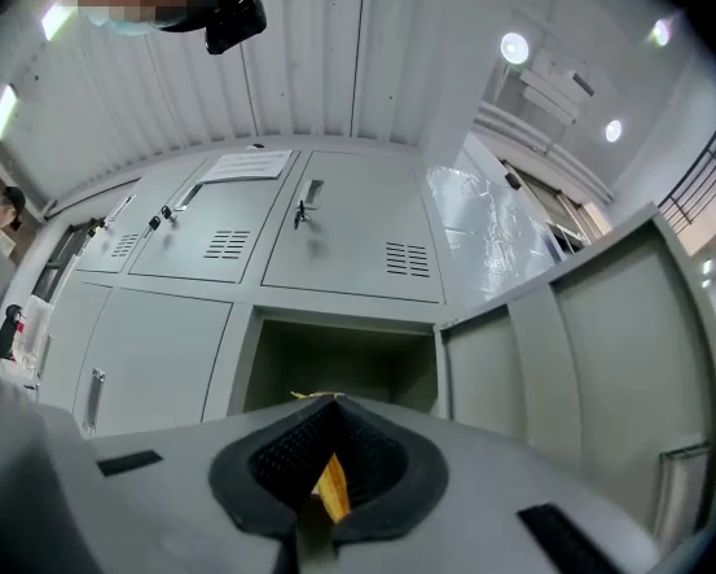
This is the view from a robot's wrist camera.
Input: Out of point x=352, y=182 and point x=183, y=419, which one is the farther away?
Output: point x=352, y=182
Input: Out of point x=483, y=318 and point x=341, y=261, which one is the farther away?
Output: point x=341, y=261
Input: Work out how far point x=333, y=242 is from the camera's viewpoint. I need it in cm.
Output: 29.1
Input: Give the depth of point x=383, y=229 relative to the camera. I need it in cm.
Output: 31.8
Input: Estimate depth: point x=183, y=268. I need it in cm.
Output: 23.7
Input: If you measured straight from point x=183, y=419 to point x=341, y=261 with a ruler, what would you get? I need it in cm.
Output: 28.9
